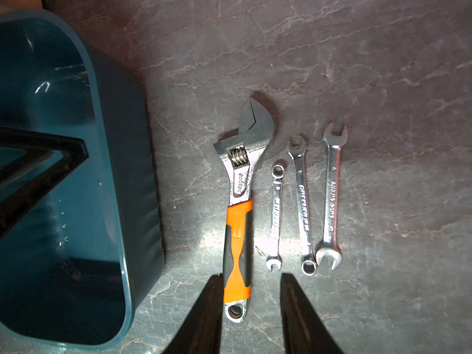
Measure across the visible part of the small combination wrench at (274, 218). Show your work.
Physical span ~ 9.4 cm
Edge pixels: (273, 265), (276, 163)
Span in pixels = sqrt((276 - 273)**2 + (265 - 163)**2) = 102 px
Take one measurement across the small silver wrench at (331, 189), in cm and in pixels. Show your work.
Physical span ~ 10.1 cm
Edge pixels: (329, 256), (334, 135)
Span in pixels = sqrt((334 - 329)**2 + (256 - 135)**2) = 121 px
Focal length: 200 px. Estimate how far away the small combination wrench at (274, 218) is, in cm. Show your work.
Depth = focal length * physical span / span in pixels = 200 * 9.4 / 102 = 18.4 cm
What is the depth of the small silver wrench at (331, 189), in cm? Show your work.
Depth = focal length * physical span / span in pixels = 200 * 10.1 / 121 = 16.7 cm
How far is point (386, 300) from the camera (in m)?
0.181
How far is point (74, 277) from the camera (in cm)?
22.9
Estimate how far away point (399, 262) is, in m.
0.174
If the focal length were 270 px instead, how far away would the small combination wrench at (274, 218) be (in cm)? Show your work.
Depth = focal length * physical span / span in pixels = 270 * 9.4 / 102 = 24.9 cm
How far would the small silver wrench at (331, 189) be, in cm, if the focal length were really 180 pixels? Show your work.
Depth = focal length * physical span / span in pixels = 180 * 10.1 / 121 = 15.0 cm
